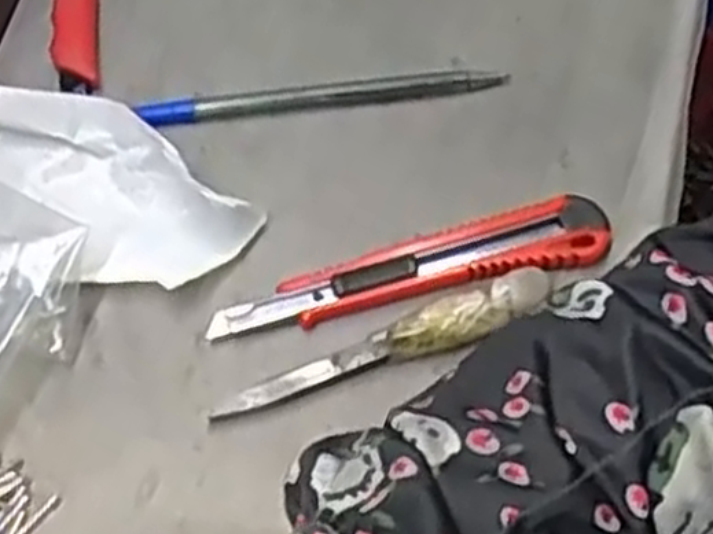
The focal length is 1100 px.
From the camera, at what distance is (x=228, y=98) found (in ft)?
1.369

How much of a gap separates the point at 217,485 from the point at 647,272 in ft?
0.487

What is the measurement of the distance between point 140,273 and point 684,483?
7.54 inches

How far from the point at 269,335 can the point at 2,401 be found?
90mm

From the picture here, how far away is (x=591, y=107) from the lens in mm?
417

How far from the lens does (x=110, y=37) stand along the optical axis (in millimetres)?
445

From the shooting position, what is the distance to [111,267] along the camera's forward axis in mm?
380

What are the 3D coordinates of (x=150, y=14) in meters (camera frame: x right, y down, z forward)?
(-0.084, -0.103, 0.447)

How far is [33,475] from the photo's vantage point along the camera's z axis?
0.356 metres

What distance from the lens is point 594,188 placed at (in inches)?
15.59

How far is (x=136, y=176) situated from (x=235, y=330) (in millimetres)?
75

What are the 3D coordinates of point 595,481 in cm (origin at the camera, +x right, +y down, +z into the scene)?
(6.1, 5.5, 28.2)

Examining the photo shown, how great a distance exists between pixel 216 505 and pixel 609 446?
5.06 inches

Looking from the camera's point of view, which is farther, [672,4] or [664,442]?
[672,4]

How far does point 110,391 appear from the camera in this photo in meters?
0.368

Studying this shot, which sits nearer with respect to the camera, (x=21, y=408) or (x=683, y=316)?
(x=683, y=316)

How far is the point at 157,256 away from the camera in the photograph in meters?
0.384

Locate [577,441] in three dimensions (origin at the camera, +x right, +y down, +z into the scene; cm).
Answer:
(5.8, 4.5, 28.7)

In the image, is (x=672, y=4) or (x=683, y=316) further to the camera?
(x=672, y=4)

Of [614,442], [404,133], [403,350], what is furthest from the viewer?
[404,133]

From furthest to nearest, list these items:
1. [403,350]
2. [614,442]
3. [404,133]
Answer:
[404,133]
[403,350]
[614,442]

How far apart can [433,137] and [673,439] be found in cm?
16.2

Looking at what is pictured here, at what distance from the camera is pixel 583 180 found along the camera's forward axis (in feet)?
1.310
